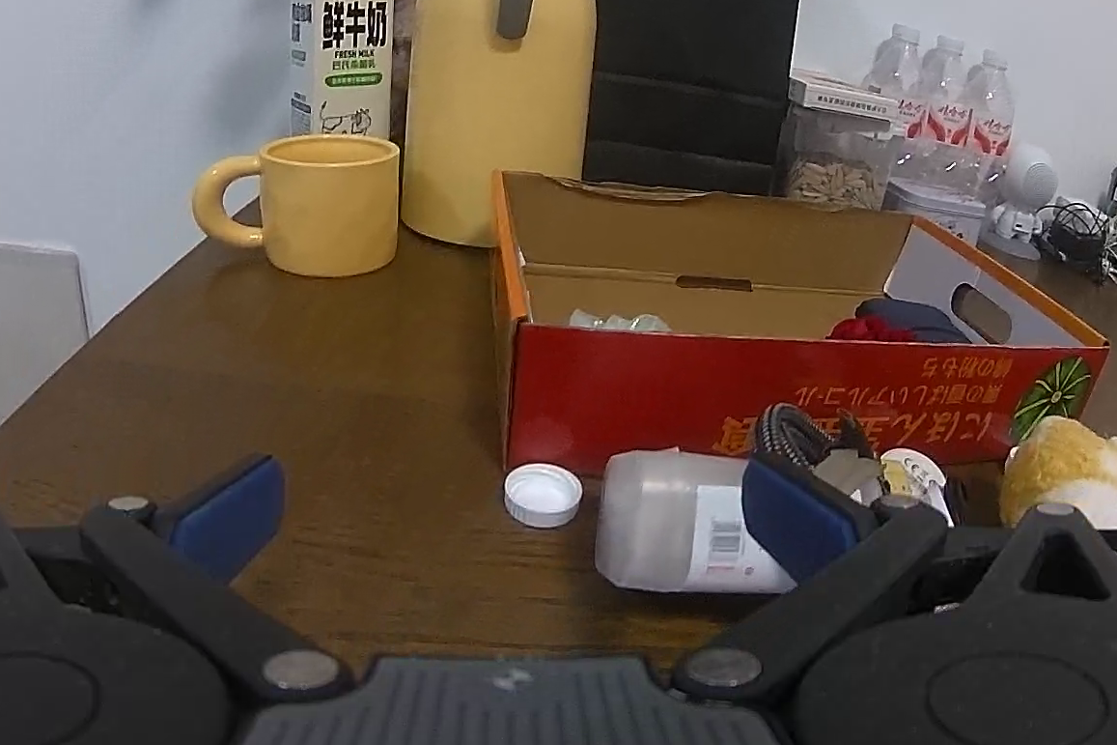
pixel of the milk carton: (x=344, y=42)
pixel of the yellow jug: (x=504, y=61)
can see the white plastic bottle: yes
